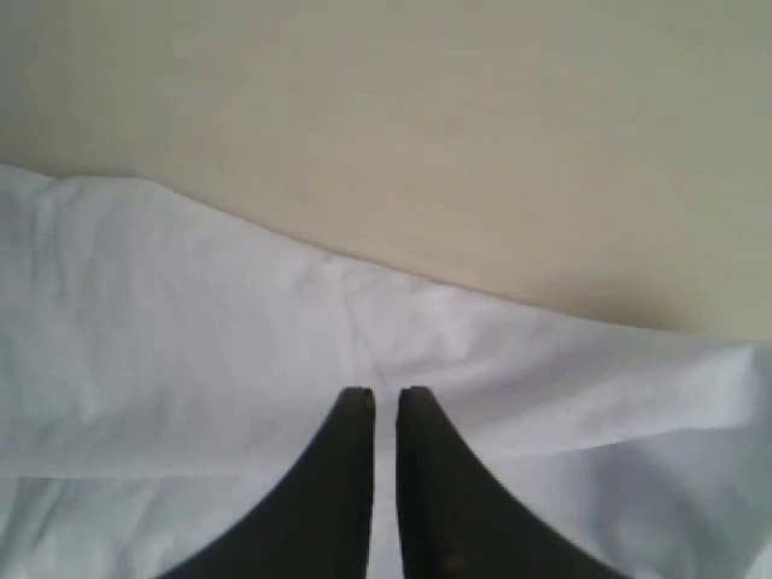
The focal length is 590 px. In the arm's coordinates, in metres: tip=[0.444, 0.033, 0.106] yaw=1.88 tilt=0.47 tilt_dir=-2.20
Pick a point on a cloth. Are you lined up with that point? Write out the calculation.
Cloth: pixel (183, 343)
Where the gripper would land: (466, 351)
Offset right in the picture ≈ -0.131 m
Offset up in the picture ≈ -0.002 m
Picture right, in the arm's axes = (cos(yaw), sin(yaw)) = (cos(1.88), sin(1.88)) = (-0.304, 0.953)
Picture up, in the arm's axes = (-sin(yaw), cos(yaw)) = (-0.953, -0.304)
Move = offset right × picture right + offset up × picture up = -0.131 × (-0.304, 0.953) + (-0.002) × (-0.953, -0.304) = (0.042, -0.124) m
Goal = tip + move = (0.444, 0.033) + (0.042, -0.124) = (0.486, -0.091) m
Distance to move = √(0.042² + (-0.124)²) = 0.131 m
Lined up (within 0.02 m)? 0.131 ≥ 0.02, so no
